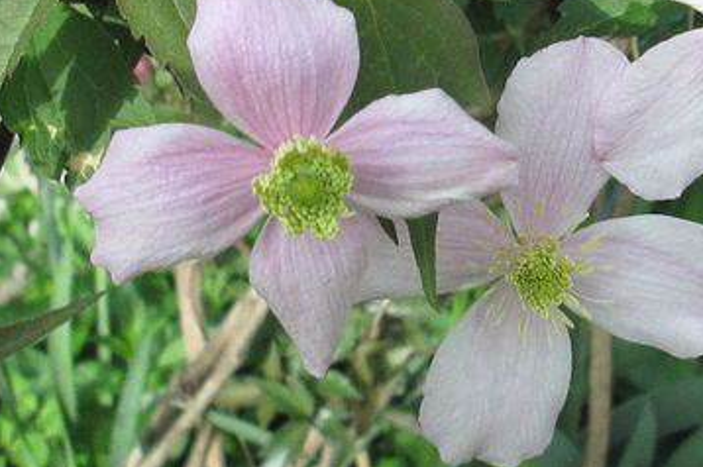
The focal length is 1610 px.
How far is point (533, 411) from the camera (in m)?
0.256
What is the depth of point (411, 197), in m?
0.219
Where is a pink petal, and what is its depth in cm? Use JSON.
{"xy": [271, 51], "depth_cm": 21.6}
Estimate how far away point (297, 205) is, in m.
0.222
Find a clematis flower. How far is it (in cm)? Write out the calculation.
Position in the image: (283, 159)
Edges: (75, 195), (507, 144)
Span in pixels = √((507 - 75)² + (195 - 144)²) = 435 px
Actual span ≈ 5.9 cm
Depth = focal length · actual span / span in pixels = 1610 · 5.9 / 435 = 21.8 cm
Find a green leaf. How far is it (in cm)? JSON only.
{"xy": [8, 4], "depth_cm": 22.4}
